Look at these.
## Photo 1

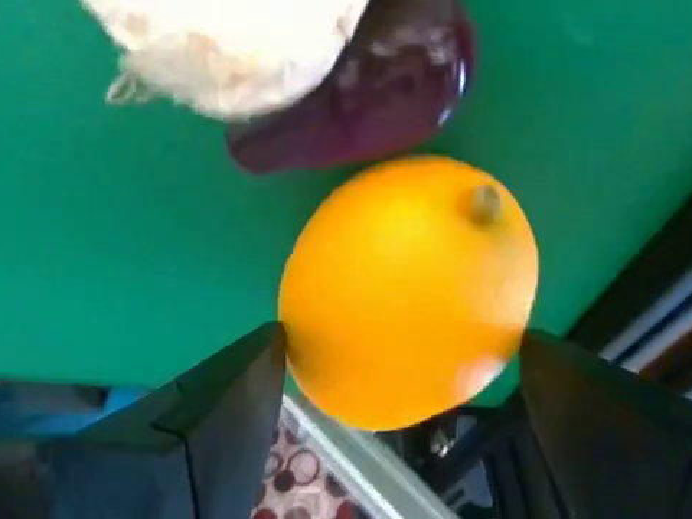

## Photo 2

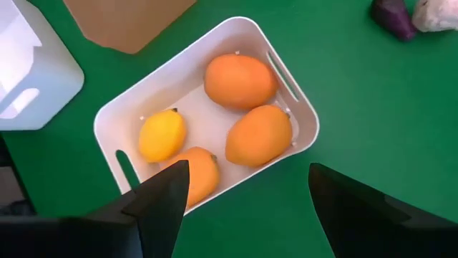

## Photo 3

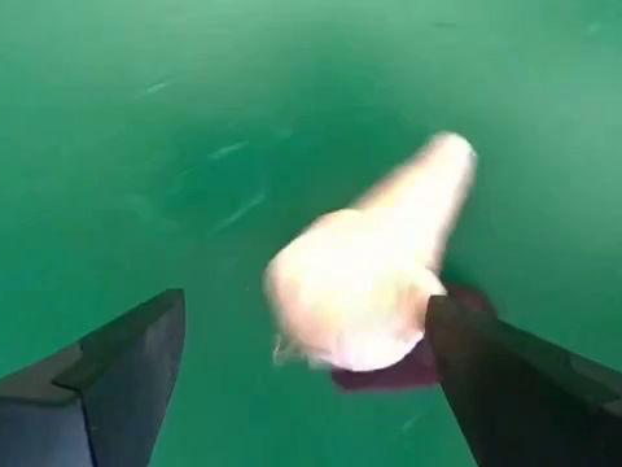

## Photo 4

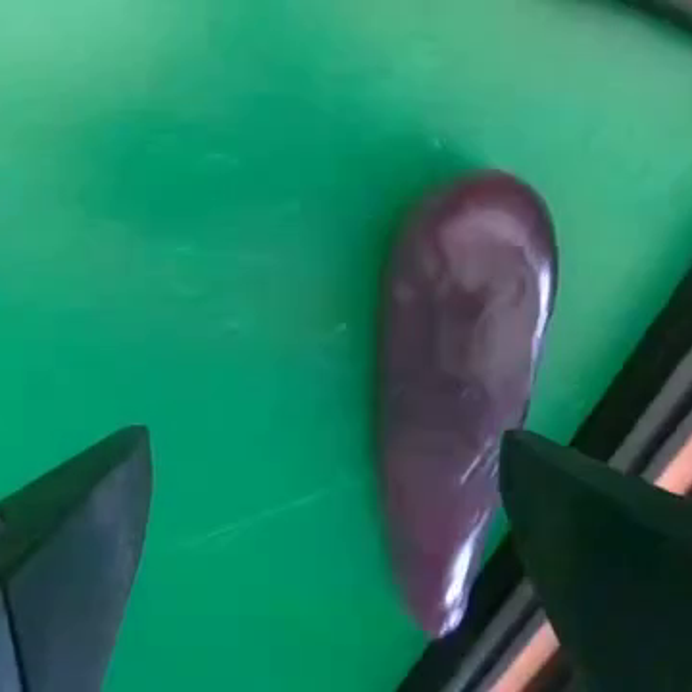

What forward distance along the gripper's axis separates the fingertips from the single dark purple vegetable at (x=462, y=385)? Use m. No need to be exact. approx. 0.05 m
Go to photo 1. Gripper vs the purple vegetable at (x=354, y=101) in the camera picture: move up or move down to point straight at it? up
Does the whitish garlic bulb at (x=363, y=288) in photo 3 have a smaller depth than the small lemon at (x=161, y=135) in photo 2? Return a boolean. true
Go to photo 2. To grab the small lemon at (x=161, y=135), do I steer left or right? left
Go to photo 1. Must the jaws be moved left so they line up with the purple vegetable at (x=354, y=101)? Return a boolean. true
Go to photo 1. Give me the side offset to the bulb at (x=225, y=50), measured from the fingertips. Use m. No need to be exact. left 0.03 m
